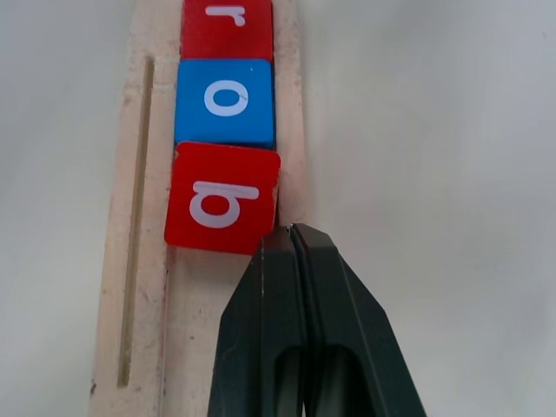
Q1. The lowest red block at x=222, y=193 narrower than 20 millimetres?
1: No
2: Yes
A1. 1

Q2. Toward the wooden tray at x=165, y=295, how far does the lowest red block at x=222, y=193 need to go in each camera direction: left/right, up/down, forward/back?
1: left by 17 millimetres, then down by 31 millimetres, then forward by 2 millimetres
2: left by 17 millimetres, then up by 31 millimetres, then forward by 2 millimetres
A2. 1

